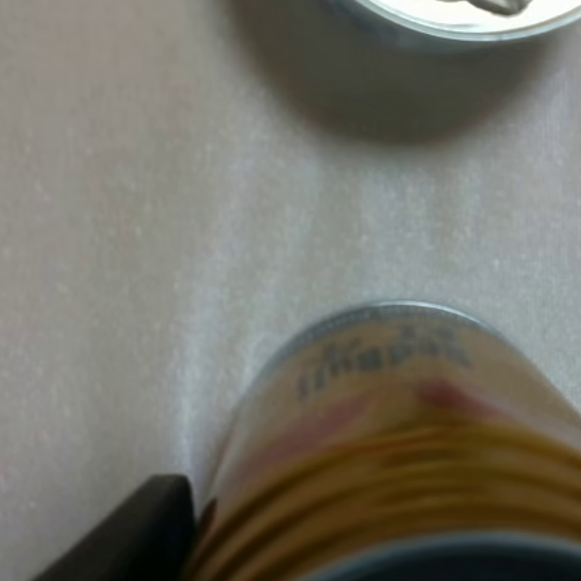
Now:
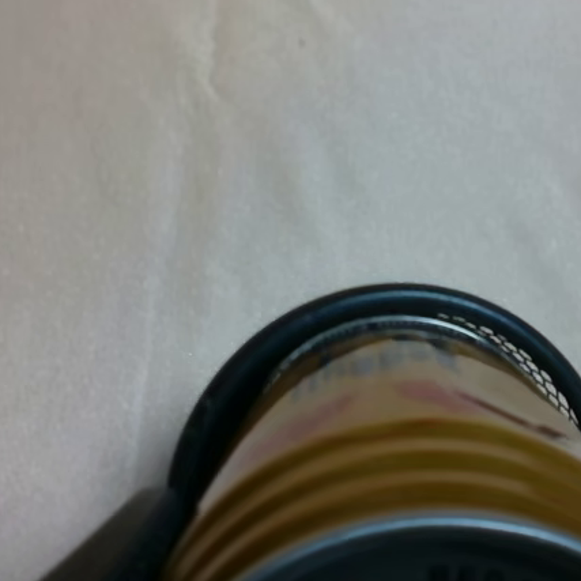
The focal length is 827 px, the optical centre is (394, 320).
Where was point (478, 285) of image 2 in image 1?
out of view
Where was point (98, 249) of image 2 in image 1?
out of view
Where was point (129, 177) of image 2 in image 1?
out of view
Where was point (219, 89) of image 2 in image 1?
out of view
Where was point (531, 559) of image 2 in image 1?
on the gripper
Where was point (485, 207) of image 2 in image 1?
out of view
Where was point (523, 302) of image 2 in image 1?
out of view
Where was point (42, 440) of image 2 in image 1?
out of view
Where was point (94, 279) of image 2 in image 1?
out of view
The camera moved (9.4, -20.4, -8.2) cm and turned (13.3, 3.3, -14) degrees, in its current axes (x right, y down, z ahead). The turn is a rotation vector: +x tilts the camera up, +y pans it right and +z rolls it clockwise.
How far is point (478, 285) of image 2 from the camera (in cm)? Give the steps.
In image 1: out of view, so can't triangulate
Estimated depth ≈ 25.8 cm
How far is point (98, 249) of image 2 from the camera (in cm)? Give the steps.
In image 1: out of view, so can't triangulate
Estimated depth ≈ 24.1 cm
